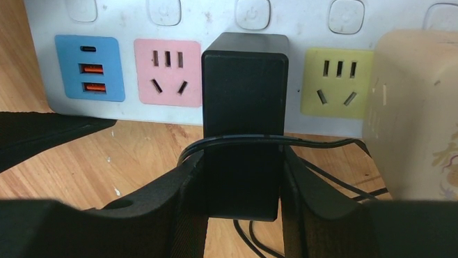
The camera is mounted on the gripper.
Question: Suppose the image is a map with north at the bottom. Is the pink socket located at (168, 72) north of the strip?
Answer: Yes

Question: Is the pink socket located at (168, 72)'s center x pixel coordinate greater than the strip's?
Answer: No

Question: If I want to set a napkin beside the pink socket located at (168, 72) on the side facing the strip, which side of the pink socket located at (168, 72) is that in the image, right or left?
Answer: Right

